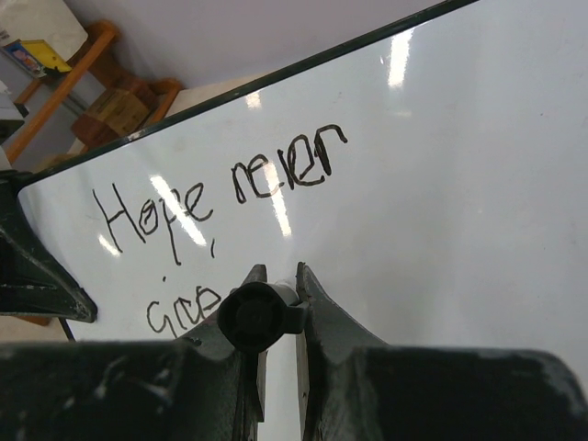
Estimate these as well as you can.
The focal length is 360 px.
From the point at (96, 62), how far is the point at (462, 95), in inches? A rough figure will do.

29in.

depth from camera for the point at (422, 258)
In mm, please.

205mm.

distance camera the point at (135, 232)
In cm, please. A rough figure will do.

25cm.

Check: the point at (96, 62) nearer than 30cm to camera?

No.

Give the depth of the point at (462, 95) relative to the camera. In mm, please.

183mm.

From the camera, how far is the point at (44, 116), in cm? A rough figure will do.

54cm.

